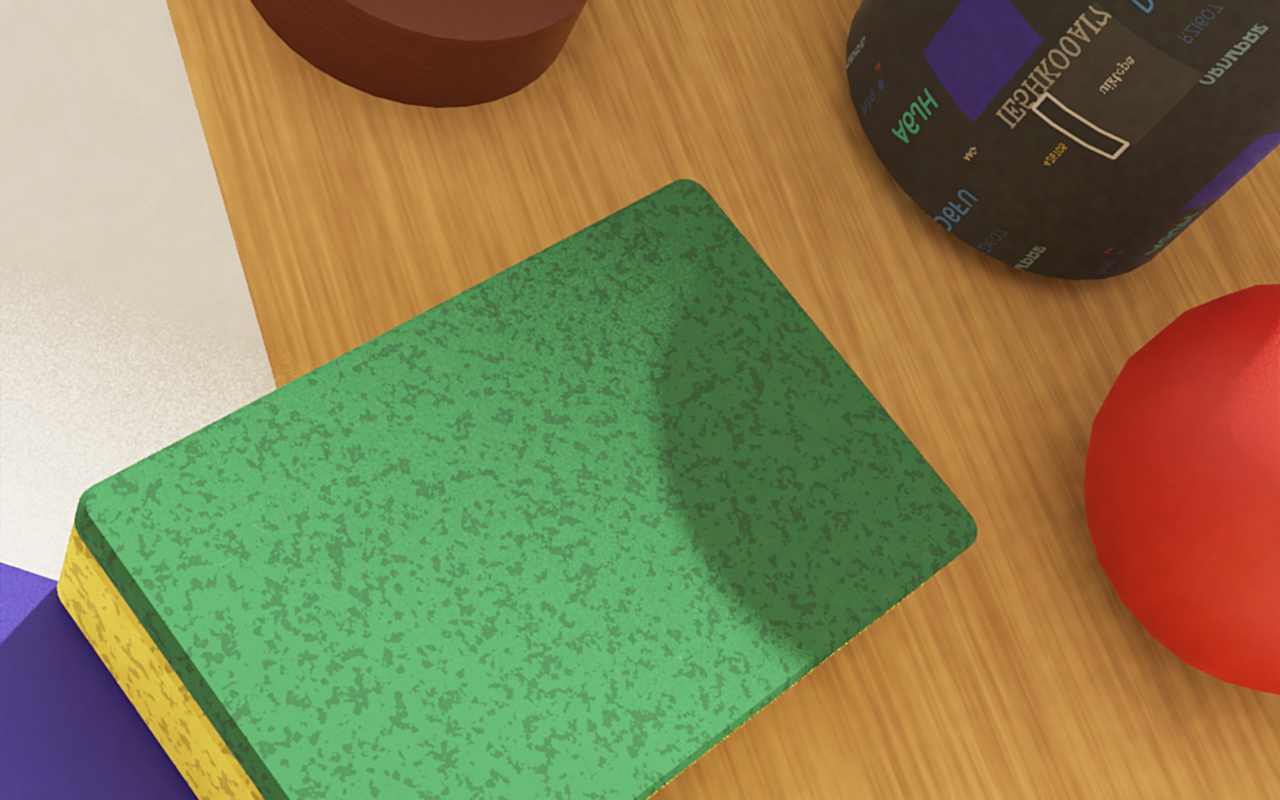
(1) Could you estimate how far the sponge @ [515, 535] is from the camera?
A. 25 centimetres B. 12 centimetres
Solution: A. 25 centimetres
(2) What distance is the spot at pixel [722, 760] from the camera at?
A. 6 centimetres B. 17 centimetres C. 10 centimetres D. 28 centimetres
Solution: D. 28 centimetres
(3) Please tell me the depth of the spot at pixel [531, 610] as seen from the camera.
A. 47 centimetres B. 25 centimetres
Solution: B. 25 centimetres
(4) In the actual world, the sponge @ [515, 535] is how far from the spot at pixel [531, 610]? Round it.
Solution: 1 centimetre
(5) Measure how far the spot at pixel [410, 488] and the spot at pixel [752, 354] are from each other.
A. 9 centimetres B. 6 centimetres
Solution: B. 6 centimetres
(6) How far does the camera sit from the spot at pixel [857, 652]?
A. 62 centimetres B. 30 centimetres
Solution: B. 30 centimetres
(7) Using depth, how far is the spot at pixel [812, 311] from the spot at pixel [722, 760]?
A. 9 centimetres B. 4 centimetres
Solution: A. 9 centimetres
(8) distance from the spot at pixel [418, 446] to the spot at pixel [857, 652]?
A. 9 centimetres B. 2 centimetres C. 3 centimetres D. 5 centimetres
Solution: A. 9 centimetres
